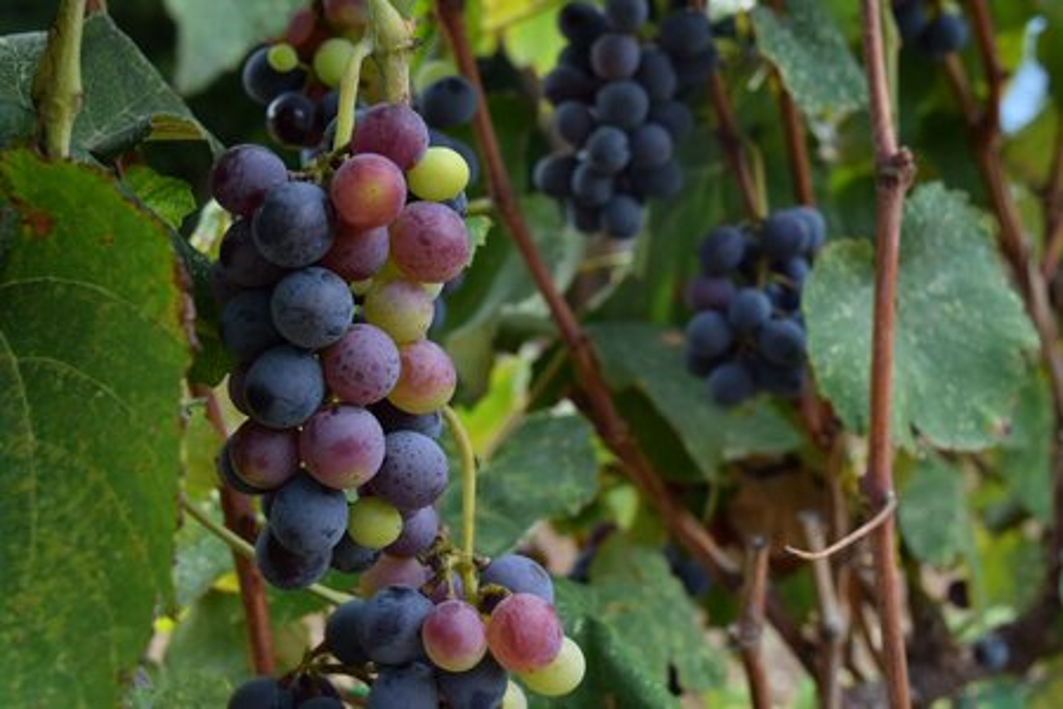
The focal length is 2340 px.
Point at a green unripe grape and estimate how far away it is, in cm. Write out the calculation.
Pixel: (400, 310)
Edges: (367, 296), (431, 322)
Span in the image = sqrt((431 - 367)^2 + (322 - 296)^2) = 69 px
Actual span: about 1.3 cm
Depth = focal length * actual span / span in the image = 2340 * 1.3 / 69 = 44.1 cm
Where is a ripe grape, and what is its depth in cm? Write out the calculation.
Pixel: (308, 516)
Edges: (287, 483), (331, 549)
Span in the image = sqrt((331 - 287)^2 + (549 - 483)^2) = 79 px
Actual span: about 1.4 cm
Depth = focal length * actual span / span in the image = 2340 * 1.4 / 79 = 41.5 cm
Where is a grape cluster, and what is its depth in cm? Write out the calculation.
Pixel: (341, 346)
Edges: (312, 582), (369, 109)
Span in the image = sqrt((369 - 312)^2 + (582 - 109)^2) = 476 px
Actual span: about 8.6 cm
Depth = focal length * actual span / span in the image = 2340 * 8.6 / 476 = 42.3 cm
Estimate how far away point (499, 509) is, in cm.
68.9
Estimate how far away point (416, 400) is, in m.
0.431
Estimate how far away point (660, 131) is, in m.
0.723
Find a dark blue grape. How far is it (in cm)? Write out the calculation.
Pixel: (294, 225)
Edges: (282, 265), (305, 183)
Span in the image = sqrt((305 - 282)^2 + (265 - 183)^2) = 85 px
Actual span: about 1.5 cm
Depth = focal length * actual span / span in the image = 2340 * 1.5 / 85 = 41.3 cm
